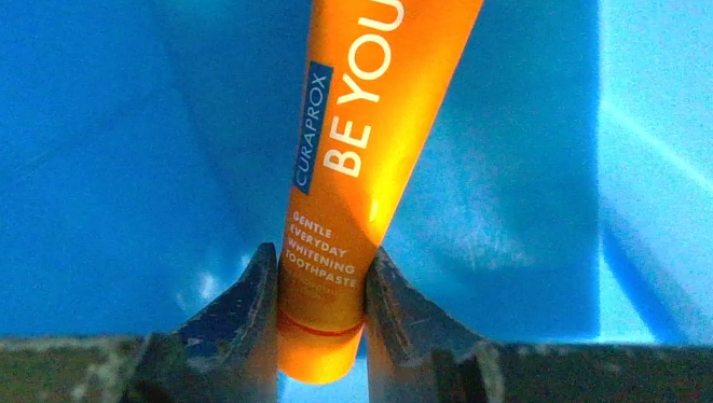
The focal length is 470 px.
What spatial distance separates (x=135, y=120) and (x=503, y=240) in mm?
134

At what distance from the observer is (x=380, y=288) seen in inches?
4.22

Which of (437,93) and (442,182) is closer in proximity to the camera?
(437,93)

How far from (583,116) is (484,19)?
4.1 centimetres

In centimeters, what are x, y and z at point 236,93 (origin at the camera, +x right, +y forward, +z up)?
(-3.9, 14.9, 3.5)

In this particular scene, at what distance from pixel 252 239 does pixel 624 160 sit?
127 millimetres

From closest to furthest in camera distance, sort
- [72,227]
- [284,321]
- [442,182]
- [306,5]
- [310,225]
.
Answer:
[284,321] → [310,225] → [306,5] → [442,182] → [72,227]

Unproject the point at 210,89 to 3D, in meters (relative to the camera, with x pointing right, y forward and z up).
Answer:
(-0.048, 0.149, 0.037)

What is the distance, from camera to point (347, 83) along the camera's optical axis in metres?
0.094

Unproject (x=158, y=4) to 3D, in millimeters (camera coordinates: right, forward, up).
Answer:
(-61, 137, 60)

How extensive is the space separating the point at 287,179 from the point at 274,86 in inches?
1.30

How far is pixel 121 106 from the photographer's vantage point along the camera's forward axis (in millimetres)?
153

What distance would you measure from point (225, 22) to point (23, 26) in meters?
0.069

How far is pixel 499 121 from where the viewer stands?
14.3 cm

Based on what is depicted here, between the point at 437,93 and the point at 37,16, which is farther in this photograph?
the point at 37,16

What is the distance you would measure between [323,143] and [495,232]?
0.281 ft

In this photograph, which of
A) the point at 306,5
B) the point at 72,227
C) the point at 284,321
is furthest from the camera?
the point at 72,227

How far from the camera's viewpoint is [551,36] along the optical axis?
5.06 inches

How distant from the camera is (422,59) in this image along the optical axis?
9.1cm

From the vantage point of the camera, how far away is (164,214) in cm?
17.2

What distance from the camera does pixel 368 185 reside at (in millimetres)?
104

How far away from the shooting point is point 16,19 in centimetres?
14.2

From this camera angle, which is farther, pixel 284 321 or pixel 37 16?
pixel 37 16
